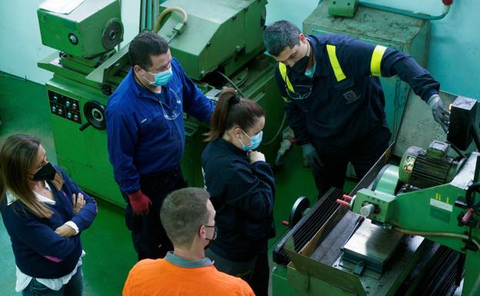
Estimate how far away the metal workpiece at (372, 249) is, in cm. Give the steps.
Edge pixels: (351, 236), (393, 255)
True size ≈ 16.5 cm
Size in pixels = √((393 − 351)² + (255 − 236)²) = 46 px
Focal length ≈ 610 px
Distance from the camera = focal length × true size ÷ size in pixels = 610 × 16.5 ÷ 46 = 218.8 cm
